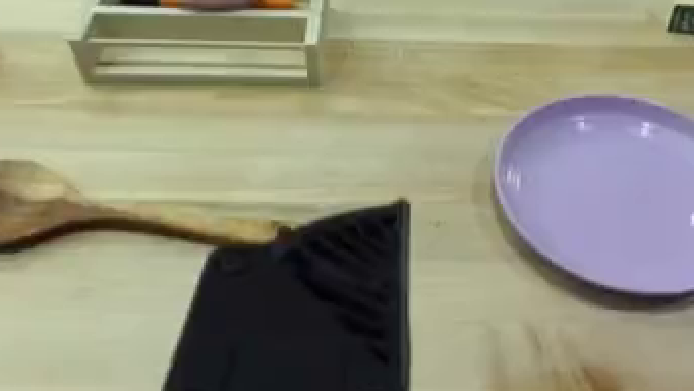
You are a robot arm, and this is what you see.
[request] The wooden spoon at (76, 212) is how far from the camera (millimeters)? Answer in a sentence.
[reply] Looking through the camera, the wooden spoon at (76, 212) is about 500 millimeters away.
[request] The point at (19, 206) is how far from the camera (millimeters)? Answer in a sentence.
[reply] Looking through the camera, the point at (19, 206) is about 512 millimeters away.
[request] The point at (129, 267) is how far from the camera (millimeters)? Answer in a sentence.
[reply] Looking through the camera, the point at (129, 267) is about 482 millimeters away.
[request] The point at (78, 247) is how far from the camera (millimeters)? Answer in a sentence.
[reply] Looking through the camera, the point at (78, 247) is about 495 millimeters away.
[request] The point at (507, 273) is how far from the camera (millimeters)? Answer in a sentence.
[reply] Looking through the camera, the point at (507, 273) is about 467 millimeters away.
